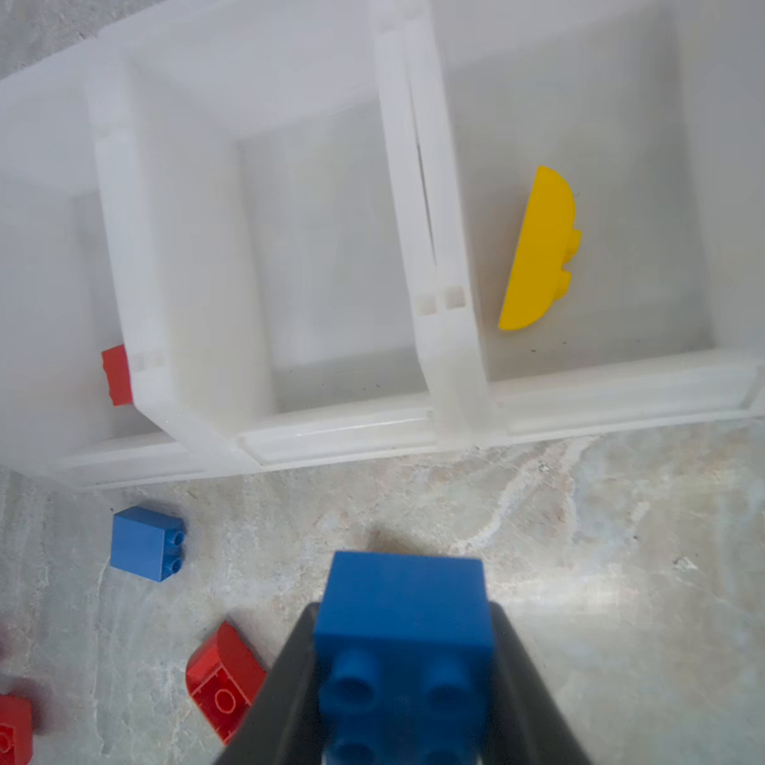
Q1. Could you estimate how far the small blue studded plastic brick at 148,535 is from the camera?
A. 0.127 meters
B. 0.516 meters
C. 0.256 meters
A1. C

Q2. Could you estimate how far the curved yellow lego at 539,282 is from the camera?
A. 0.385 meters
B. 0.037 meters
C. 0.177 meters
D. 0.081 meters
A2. C

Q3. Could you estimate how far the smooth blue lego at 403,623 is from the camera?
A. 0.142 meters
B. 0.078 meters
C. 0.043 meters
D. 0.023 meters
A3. B

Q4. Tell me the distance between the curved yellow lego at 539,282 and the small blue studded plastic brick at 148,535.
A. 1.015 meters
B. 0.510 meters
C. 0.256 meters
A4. C

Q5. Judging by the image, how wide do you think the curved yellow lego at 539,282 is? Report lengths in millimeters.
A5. 22 millimeters

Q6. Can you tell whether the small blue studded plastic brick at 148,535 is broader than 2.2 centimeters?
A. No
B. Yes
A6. B

